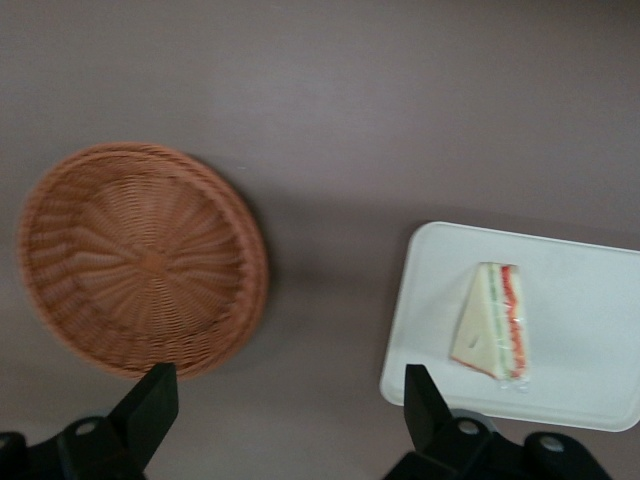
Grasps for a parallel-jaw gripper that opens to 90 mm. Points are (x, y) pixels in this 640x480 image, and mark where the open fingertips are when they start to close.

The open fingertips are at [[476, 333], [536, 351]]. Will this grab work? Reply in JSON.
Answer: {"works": true}

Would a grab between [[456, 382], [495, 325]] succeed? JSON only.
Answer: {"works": false, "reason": "slips"}

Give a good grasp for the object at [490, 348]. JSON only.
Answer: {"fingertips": [[491, 382], [530, 324]]}

